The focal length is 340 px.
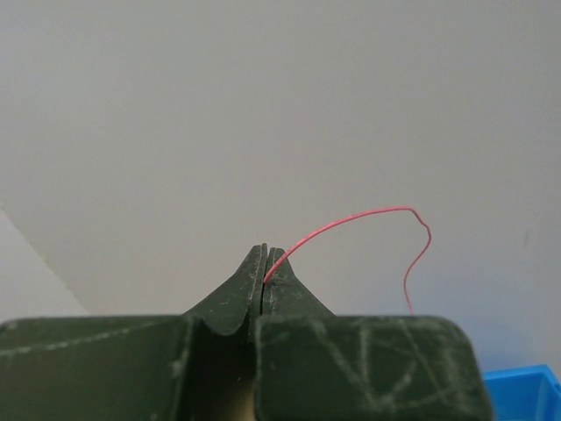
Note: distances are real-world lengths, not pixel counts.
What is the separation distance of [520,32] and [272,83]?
219 mm

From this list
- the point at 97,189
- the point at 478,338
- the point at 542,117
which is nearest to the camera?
the point at 542,117

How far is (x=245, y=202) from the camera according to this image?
1.372ft

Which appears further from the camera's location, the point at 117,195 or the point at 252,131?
the point at 117,195

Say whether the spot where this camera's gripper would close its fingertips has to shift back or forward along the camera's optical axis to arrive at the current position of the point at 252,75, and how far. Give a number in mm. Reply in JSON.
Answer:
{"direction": "forward", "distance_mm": 185}

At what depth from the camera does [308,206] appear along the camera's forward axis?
0.411 metres

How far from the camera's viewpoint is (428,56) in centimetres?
30.8

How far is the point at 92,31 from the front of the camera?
1.071ft

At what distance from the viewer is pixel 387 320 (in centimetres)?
3.3

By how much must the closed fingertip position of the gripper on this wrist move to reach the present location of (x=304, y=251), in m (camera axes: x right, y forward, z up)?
(0.034, 0.298, -0.030)

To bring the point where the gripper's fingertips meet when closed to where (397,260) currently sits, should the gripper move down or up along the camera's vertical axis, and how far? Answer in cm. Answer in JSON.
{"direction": "down", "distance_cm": 4.1}

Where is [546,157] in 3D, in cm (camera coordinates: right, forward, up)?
(26.8, 34.5, 5.9)

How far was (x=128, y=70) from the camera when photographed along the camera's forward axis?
0.343m

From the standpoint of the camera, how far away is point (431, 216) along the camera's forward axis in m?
0.399

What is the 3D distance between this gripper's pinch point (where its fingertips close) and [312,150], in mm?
241

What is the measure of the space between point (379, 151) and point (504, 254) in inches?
8.23

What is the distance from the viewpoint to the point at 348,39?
30.9 cm

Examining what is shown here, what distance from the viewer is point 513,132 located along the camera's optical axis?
13.18 inches

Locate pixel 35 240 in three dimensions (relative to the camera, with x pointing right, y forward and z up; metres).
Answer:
(-0.364, 0.499, -0.037)

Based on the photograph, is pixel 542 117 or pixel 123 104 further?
pixel 123 104

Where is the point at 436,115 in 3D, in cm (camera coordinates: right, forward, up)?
(15.1, 33.5, 9.8)

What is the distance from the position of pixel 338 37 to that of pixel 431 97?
0.106 metres

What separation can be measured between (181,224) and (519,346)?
1.666 feet

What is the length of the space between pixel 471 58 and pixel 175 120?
0.295m

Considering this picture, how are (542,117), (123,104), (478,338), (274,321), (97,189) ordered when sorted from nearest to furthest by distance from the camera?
(274,321) < (542,117) < (123,104) < (97,189) < (478,338)

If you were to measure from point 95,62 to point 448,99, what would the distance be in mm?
351
